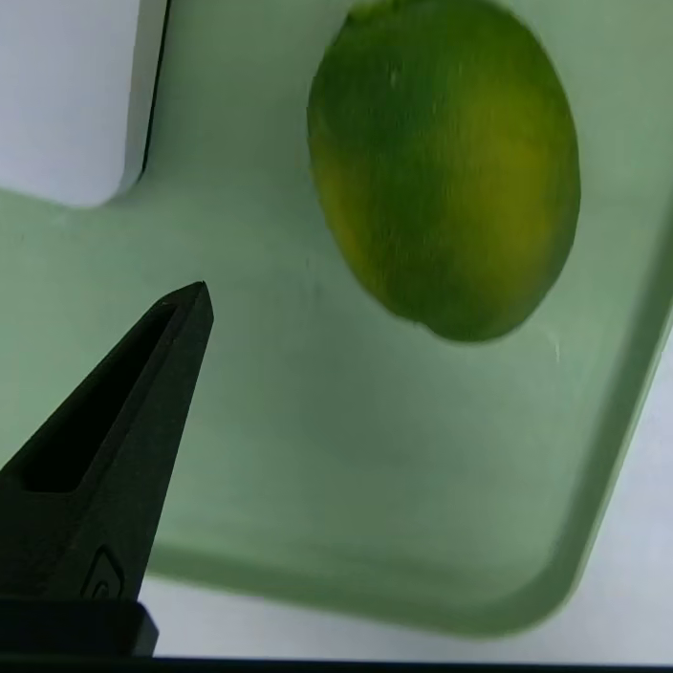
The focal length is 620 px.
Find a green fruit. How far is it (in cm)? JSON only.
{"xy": [445, 162], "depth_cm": 13.0}
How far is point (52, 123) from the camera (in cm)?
16.1
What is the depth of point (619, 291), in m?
0.200
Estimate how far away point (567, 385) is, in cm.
20.9
